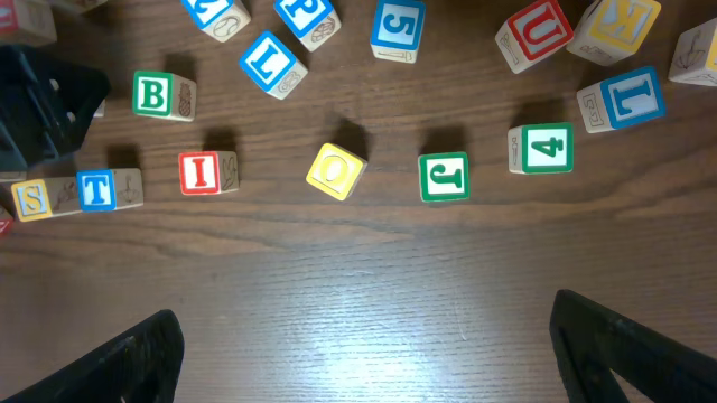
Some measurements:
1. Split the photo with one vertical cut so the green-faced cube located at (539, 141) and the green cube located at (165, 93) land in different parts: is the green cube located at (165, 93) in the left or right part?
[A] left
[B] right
A
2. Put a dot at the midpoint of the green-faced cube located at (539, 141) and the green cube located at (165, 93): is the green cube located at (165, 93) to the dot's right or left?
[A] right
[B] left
B
